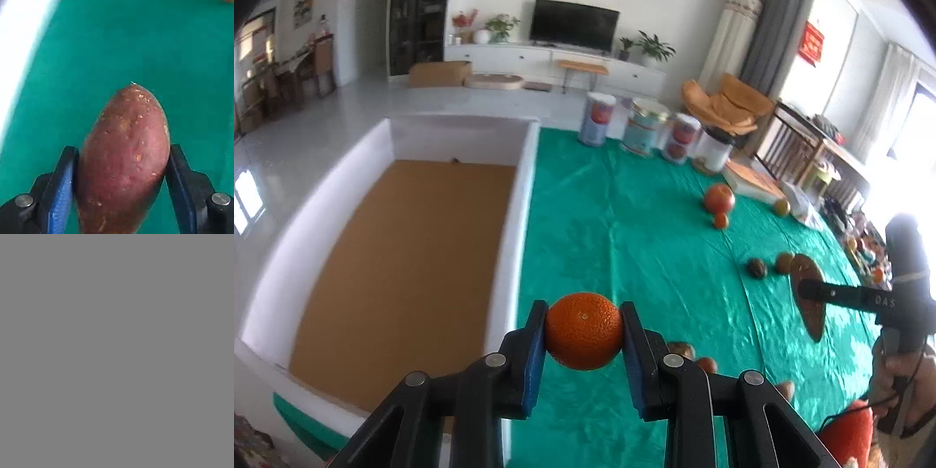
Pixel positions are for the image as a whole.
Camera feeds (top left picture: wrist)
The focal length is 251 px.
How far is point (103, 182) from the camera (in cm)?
9.3
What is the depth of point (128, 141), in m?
0.099
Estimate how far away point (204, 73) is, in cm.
27.9
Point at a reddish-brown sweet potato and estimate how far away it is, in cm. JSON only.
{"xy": [123, 175], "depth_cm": 9.4}
